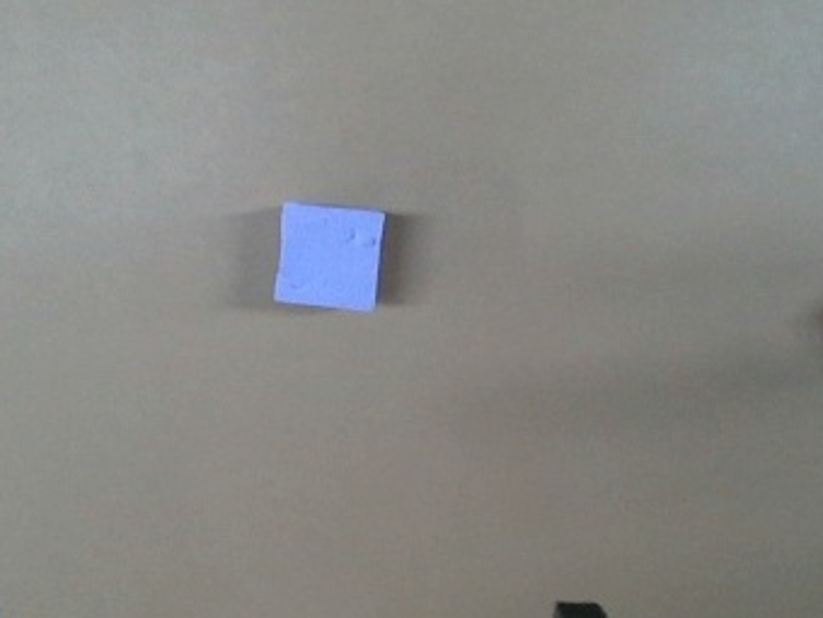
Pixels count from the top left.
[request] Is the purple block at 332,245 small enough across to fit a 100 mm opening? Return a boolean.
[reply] true
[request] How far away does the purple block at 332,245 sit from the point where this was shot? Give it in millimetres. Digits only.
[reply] 559
